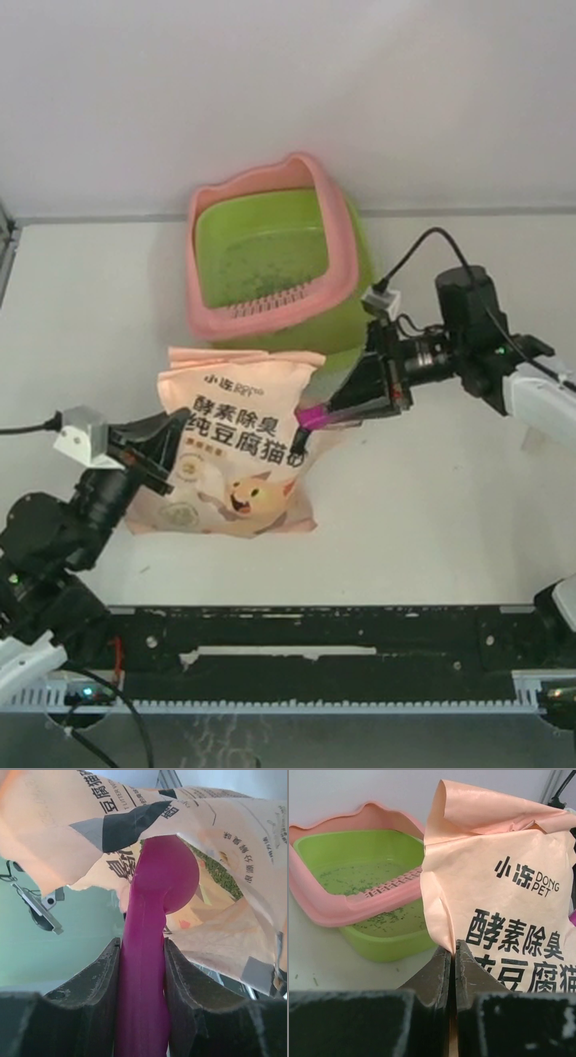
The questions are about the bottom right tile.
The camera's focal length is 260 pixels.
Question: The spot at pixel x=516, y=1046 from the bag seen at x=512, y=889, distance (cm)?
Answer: ~13.4 cm

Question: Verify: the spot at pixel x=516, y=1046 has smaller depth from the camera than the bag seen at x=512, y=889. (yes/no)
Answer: yes

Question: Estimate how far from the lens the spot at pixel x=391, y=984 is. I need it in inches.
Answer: ~15.8 in

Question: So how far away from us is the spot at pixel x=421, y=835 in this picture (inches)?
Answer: ~20.2 in

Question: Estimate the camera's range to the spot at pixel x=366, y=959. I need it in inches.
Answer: ~17.0 in

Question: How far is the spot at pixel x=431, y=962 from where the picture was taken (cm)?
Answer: ~10.8 cm

